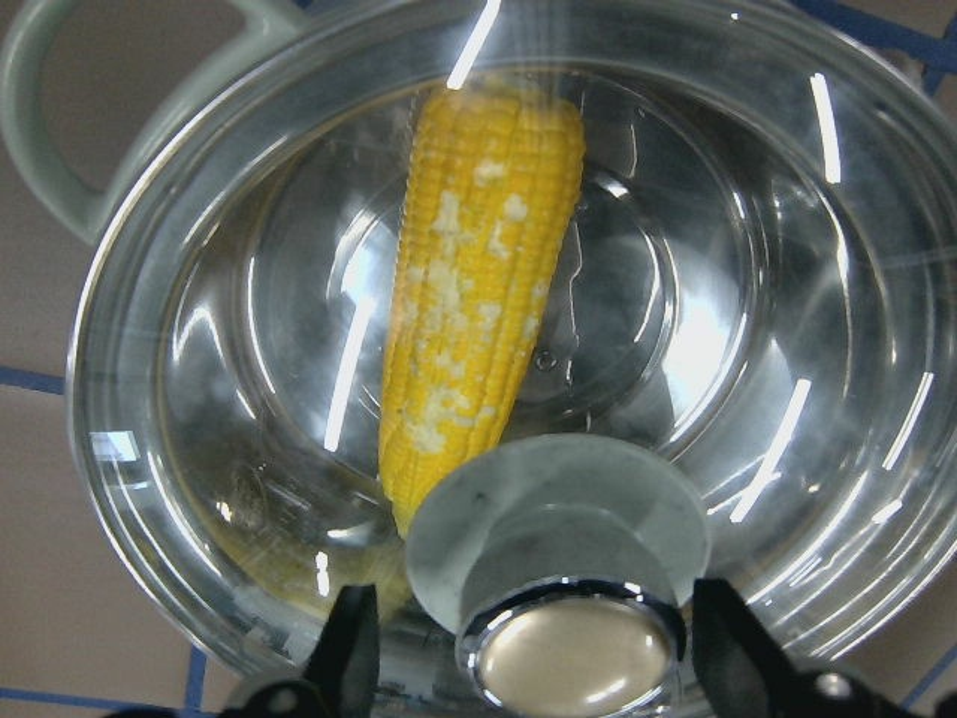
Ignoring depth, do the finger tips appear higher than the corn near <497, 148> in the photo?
No.
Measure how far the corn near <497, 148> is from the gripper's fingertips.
11.8 centimetres from the fingertips.
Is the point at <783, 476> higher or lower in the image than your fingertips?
The point at <783, 476> is higher in the image.
